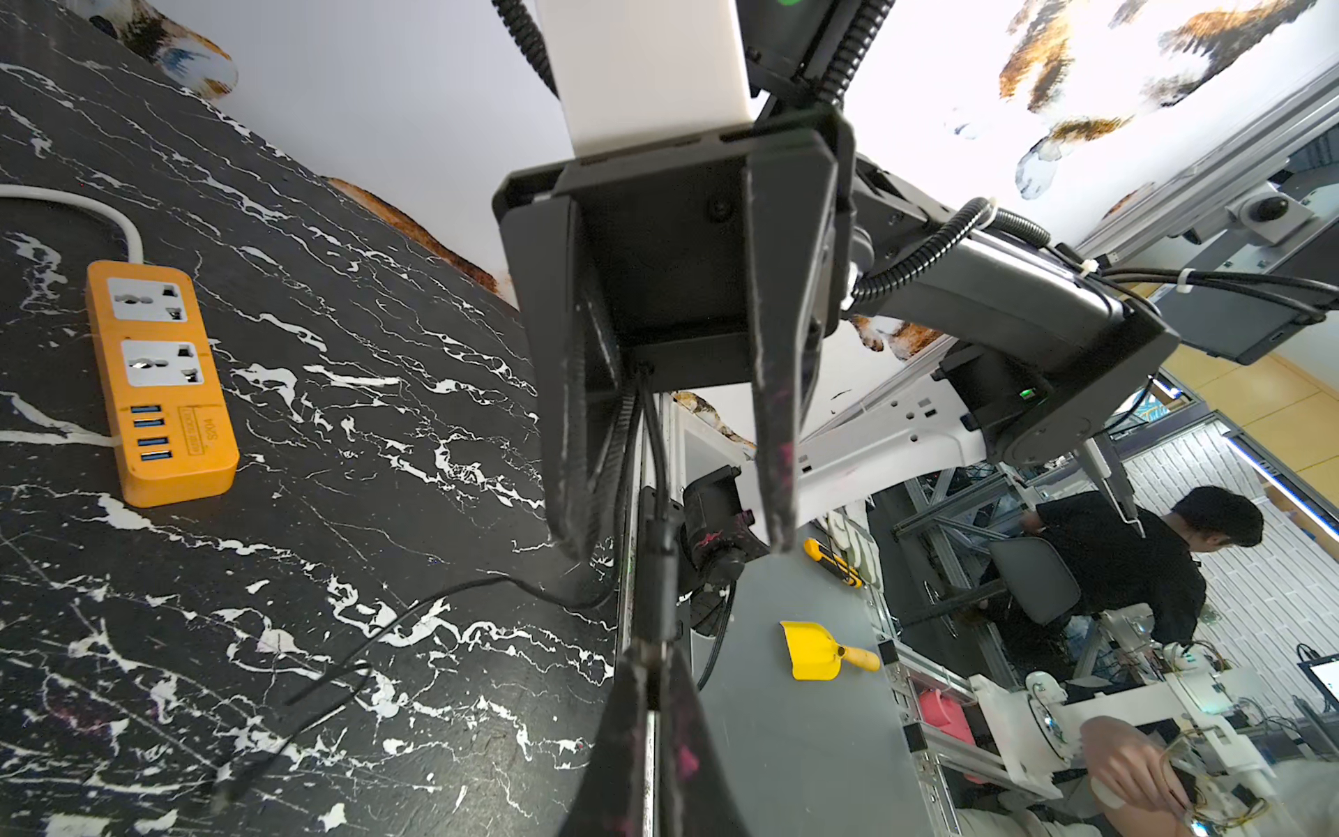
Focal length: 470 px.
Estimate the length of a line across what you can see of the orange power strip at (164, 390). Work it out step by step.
Actual span: about 16.2 cm
Edges: (139, 264), (186, 499)
Span in pixels = sqrt((186 - 139)^2 + (499 - 264)^2) = 240 px
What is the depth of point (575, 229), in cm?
11.0
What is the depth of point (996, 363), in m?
0.312
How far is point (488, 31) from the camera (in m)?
0.479
